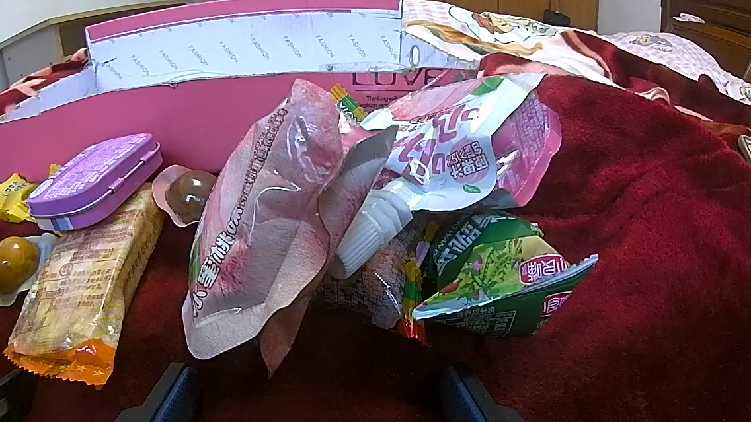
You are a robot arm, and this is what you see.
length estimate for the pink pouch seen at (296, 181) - 67 mm
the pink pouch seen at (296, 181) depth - 88 mm
